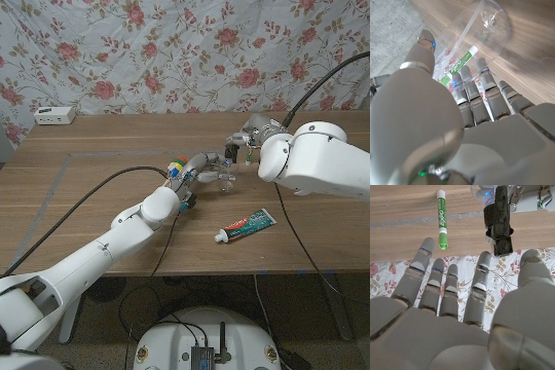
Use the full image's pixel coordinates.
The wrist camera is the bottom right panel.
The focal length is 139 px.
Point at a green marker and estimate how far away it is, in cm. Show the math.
Pixel: (442, 210)
Opposite edges: (441, 190), (443, 249)
Apparent size = √((443 − 441)² + (249 − 190)²) = 59 px
Real size ≈ 12.2 cm
Distance = focal length × real size / apparent size = 139 × 12.2 / 59 = 28.7 cm
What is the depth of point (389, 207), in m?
0.329
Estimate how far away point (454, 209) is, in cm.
35.4
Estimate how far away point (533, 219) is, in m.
0.424
